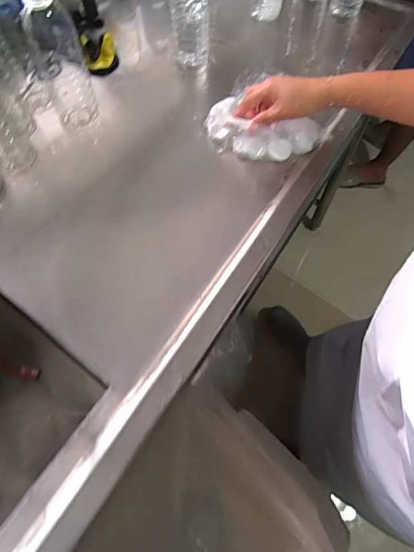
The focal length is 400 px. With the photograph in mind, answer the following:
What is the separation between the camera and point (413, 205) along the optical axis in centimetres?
158.8

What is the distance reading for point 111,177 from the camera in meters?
0.540

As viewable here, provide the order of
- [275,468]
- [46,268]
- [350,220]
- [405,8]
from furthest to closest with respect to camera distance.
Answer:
1. [350,220]
2. [405,8]
3. [275,468]
4. [46,268]

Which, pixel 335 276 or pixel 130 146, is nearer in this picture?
pixel 130 146

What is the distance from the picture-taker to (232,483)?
0.534 m

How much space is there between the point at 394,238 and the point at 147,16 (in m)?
1.302

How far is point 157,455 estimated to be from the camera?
0.523m

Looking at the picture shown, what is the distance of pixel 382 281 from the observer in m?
1.647

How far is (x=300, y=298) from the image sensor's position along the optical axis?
1354 mm

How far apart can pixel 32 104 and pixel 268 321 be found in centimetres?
90.4

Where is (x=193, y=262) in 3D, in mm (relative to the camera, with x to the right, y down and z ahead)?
(-16, -26, 504)

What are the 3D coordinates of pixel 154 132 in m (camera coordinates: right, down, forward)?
(-0.083, -0.233, 0.592)

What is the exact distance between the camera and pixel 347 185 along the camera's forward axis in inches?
61.57

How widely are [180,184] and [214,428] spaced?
0.310 m

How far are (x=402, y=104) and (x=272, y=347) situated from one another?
931mm

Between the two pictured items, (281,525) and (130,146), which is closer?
(281,525)

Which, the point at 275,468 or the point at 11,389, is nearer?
the point at 275,468

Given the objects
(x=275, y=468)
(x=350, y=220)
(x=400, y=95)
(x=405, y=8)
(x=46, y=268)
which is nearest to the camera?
(x=400, y=95)

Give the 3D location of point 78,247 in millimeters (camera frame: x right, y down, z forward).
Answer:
(-160, -46, 504)

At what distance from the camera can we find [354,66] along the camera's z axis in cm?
64.2

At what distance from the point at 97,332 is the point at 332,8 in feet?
2.443

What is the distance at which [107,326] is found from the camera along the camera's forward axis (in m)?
0.475

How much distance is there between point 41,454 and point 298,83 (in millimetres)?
716
